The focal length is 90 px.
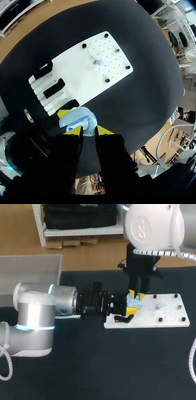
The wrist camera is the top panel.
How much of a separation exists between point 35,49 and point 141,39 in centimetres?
38.7

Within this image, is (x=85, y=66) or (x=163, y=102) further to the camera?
(x=163, y=102)

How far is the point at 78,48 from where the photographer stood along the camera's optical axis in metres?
0.215

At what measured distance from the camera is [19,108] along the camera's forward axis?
20.4cm

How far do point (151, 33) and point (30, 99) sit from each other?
556 mm

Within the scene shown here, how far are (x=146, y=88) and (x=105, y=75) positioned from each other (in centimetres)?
16.1

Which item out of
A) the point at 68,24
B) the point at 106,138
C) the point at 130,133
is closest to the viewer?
the point at 106,138

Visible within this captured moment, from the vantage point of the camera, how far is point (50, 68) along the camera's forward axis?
0.615 ft

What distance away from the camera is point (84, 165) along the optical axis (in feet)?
0.930

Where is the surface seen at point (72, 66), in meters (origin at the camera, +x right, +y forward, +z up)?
(-0.070, 0.219, 0.086)

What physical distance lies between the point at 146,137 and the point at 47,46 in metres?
0.530

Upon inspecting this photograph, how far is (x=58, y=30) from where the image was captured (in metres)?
0.194

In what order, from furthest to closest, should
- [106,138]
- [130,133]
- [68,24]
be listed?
1. [130,133]
2. [68,24]
3. [106,138]

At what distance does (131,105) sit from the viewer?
10.91 inches

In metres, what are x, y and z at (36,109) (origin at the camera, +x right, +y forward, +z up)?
(-0.191, 0.218, -0.037)

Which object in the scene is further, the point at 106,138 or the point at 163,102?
the point at 163,102

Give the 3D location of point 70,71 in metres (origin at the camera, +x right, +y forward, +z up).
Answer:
(-0.074, 0.220, 0.072)

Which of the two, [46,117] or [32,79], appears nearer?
[32,79]

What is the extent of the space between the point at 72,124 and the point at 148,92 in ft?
0.948

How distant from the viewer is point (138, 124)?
298mm

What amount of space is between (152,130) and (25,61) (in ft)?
1.894

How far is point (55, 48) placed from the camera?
0.670 ft

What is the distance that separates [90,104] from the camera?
0.249m
